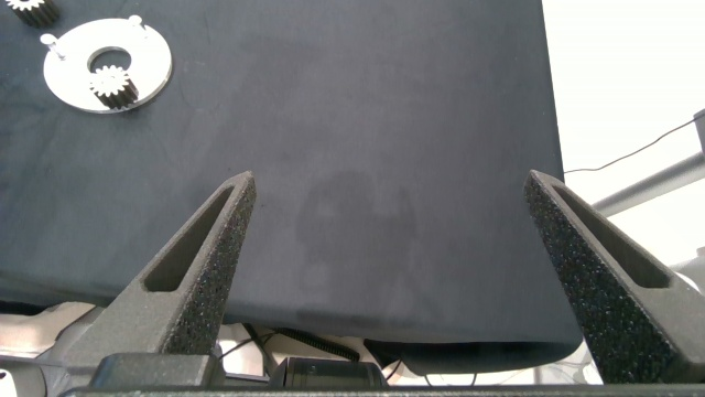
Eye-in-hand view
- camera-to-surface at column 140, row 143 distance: 0.403 m
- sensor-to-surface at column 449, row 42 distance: 0.511 m
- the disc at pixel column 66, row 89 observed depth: 0.406 m
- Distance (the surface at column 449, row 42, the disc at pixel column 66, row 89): 0.487 m
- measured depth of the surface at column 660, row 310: 0.071 m
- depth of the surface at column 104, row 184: 0.382 m
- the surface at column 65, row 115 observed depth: 0.404 m
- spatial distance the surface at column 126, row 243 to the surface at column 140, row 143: 0.115 m
